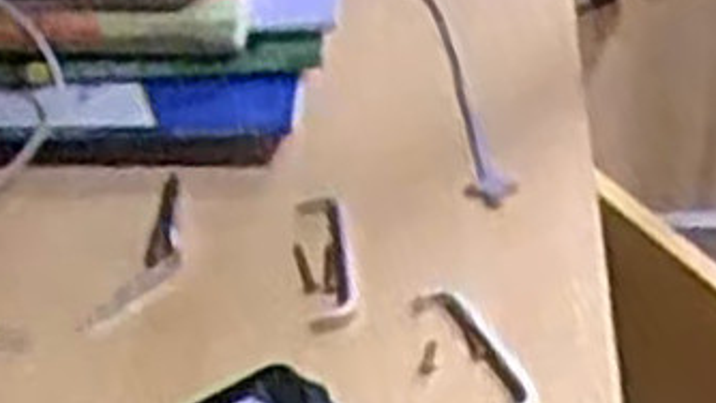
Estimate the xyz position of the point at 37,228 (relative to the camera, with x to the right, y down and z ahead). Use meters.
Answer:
(-0.171, 0.015, 0.911)

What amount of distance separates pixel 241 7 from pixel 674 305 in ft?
1.102

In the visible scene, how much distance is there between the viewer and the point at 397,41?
3.419 feet

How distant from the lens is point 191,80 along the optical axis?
94.3 centimetres

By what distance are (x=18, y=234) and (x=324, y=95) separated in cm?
19.3

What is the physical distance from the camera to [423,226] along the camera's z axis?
91.6cm

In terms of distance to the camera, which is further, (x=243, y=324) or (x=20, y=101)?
(x=20, y=101)

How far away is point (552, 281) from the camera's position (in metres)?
0.946

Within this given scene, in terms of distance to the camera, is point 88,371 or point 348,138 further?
point 348,138

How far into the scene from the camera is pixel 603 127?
1.401 meters

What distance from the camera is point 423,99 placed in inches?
39.50

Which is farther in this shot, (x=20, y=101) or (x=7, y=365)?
(x=20, y=101)

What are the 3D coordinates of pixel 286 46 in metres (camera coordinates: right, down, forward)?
(-0.041, -0.088, 0.969)

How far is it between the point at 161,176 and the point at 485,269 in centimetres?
18.5

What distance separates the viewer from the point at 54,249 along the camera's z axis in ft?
2.951

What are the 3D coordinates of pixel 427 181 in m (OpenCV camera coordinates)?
(0.039, -0.011, 0.952)

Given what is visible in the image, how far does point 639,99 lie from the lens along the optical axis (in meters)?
1.402

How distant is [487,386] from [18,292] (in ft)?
0.813

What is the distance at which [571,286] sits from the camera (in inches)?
37.34

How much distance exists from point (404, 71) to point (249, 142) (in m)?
0.118

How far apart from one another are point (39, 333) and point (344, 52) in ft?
0.841
